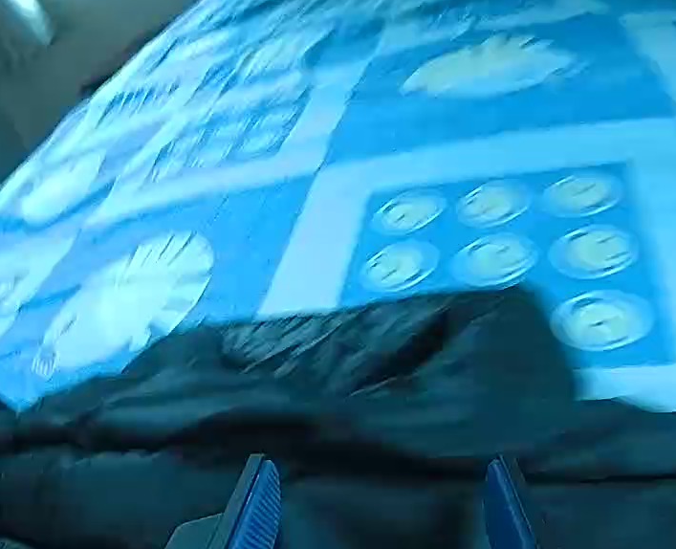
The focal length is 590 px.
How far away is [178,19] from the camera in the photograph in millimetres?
1197

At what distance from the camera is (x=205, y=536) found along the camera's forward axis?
0.084 meters

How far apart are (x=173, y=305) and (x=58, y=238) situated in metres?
0.239

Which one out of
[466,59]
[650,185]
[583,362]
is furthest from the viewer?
[466,59]

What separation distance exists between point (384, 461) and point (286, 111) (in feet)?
1.413

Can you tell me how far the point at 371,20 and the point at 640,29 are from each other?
0.348 meters

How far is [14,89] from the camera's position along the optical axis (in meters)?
2.086

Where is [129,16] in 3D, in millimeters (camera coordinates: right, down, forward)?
(-721, -890, 1800)

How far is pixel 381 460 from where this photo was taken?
0.173 metres

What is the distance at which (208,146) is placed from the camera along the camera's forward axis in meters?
0.543

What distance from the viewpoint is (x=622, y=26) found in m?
0.453

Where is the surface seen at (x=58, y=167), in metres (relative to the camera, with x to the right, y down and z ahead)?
(-0.369, -0.146, 0.710)

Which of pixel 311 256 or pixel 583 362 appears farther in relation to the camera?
pixel 311 256

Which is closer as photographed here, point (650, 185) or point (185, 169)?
point (650, 185)

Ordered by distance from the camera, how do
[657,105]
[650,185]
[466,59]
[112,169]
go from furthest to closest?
[112,169], [466,59], [657,105], [650,185]

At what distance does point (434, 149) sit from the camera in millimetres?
394

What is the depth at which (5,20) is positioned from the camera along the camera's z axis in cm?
172.4

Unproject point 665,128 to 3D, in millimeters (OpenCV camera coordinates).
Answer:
(204, -97, 324)

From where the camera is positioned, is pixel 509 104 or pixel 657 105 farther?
pixel 509 104

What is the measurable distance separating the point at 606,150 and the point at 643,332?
145 millimetres

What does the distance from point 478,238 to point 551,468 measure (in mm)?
169

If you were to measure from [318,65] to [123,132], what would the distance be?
0.887 ft

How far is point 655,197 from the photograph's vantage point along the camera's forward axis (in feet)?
0.935
